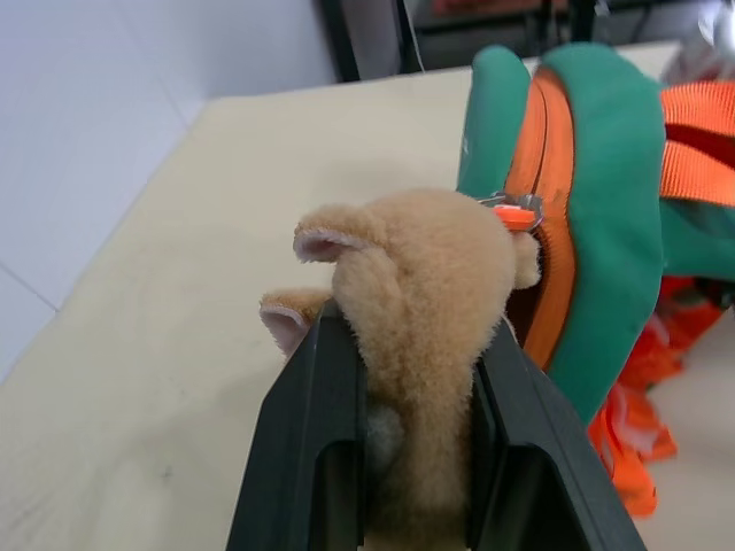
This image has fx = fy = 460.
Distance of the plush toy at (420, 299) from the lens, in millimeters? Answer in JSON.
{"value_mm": 68}
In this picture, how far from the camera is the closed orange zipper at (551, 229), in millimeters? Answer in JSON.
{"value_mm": 110}
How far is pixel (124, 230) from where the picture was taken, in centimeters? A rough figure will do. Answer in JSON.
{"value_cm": 47}
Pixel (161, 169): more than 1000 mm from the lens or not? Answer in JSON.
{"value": false}
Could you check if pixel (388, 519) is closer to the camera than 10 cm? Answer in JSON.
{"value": true}
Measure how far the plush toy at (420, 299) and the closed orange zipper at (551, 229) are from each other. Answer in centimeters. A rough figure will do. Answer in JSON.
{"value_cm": 6}
